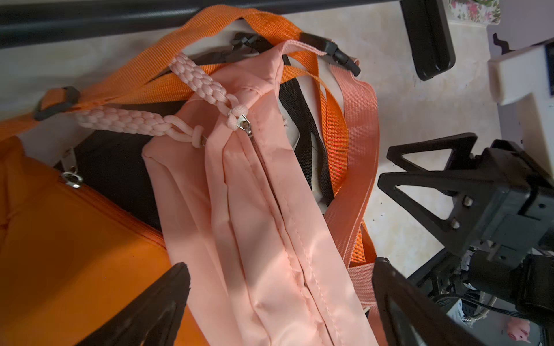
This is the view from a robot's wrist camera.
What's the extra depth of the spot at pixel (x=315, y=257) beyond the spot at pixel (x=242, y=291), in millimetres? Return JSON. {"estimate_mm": 25}
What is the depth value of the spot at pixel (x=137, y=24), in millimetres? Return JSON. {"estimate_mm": 150}
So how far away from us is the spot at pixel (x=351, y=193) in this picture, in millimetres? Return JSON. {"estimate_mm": 221}
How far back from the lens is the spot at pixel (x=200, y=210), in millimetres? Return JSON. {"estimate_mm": 130}
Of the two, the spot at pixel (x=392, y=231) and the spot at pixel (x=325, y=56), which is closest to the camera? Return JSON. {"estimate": "spot at pixel (x=325, y=56)"}
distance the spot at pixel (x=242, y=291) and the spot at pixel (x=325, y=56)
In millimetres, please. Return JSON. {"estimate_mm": 209}
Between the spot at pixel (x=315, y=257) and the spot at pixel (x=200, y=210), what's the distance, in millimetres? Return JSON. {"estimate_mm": 86}
